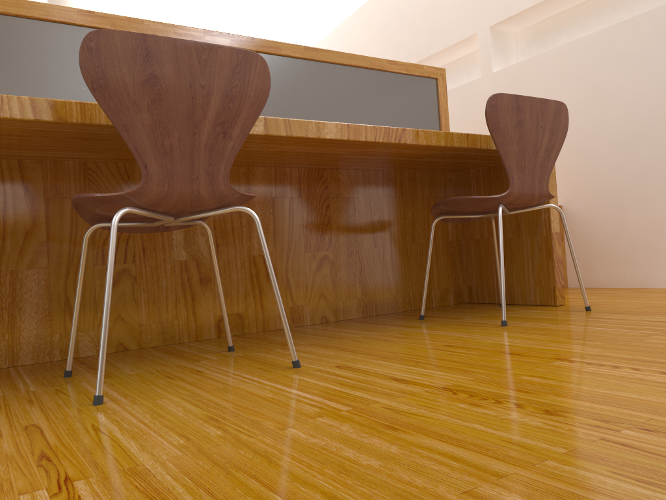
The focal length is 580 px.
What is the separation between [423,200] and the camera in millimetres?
2359

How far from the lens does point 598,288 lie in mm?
2750

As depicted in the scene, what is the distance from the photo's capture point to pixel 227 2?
20.5 ft

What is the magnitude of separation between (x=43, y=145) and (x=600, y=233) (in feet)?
7.87

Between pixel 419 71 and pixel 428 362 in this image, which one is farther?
pixel 419 71

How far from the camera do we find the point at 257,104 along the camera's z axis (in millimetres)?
1249

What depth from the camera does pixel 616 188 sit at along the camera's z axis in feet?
8.77

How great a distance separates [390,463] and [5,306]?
130 centimetres

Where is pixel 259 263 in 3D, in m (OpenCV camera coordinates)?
(-0.25, 0.05, 1.95)

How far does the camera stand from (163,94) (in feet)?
3.69

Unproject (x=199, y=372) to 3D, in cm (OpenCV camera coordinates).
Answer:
(-29, 27, 127)

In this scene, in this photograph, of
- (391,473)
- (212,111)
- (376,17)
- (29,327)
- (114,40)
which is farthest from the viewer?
(376,17)

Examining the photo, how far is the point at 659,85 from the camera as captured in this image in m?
2.49

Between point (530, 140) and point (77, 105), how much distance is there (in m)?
1.28

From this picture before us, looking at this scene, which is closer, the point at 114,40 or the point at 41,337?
the point at 114,40

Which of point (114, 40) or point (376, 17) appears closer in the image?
point (114, 40)

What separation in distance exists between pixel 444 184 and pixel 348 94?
556 millimetres

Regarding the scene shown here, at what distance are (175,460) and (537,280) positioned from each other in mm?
1742

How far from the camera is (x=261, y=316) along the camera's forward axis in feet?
6.38

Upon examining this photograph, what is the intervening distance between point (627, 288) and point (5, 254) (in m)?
2.46

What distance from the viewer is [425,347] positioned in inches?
54.7

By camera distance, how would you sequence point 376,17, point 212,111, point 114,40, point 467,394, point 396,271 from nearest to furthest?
point 467,394 → point 114,40 → point 212,111 → point 396,271 → point 376,17

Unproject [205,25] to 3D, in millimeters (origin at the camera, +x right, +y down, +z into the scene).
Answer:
(-1508, -2643, 6804)
